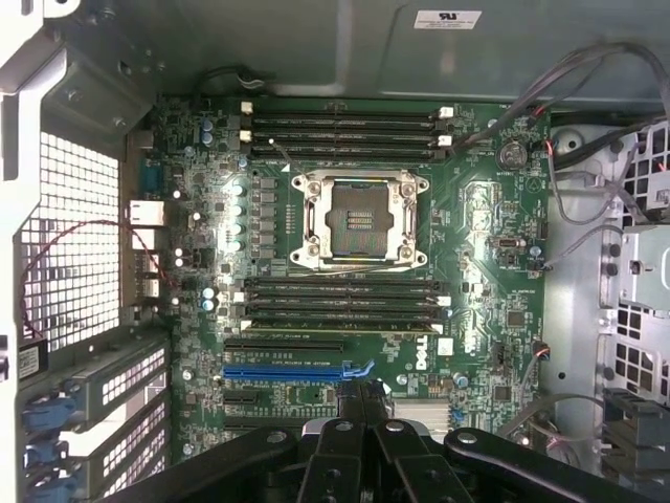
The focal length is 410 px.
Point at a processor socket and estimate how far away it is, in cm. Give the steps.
Location: (359, 225)
Edges: (304, 219), (416, 220)
Size in the image = √((416 - 304)² + (220 - 219)²) = 112 px
Physical size ≈ 8.4 cm
Distance = focal length × physical size / size in the image = 410 × 8.4 / 112 = 30.8 cm
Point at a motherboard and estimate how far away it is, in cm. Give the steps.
Location: (348, 245)
Edges: (172, 279), (542, 279)
Size in the image = 542 - 172 = 370 px
Physical size ≈ 28.6 cm
Distance = focal length × physical size / size in the image = 410 × 28.6 / 370 = 31.7 cm
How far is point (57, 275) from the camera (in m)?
0.216
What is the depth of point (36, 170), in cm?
17.9
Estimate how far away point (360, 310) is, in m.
0.315
